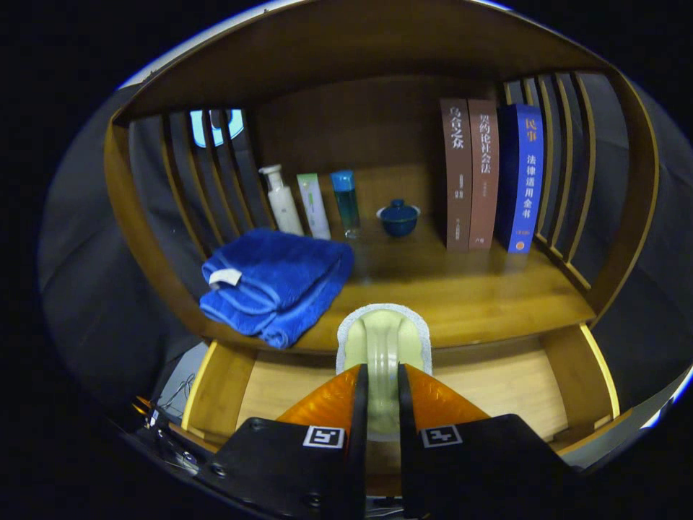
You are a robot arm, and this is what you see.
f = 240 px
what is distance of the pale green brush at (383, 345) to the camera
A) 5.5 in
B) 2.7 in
A)
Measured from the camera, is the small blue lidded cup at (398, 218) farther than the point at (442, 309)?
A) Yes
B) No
A)
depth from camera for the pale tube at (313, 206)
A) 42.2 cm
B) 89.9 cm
A)
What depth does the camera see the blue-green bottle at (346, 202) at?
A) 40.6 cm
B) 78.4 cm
A)
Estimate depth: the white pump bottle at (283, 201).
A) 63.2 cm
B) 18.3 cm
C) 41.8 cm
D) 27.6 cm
C)
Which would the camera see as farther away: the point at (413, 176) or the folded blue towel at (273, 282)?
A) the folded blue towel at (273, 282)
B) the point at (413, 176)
B)
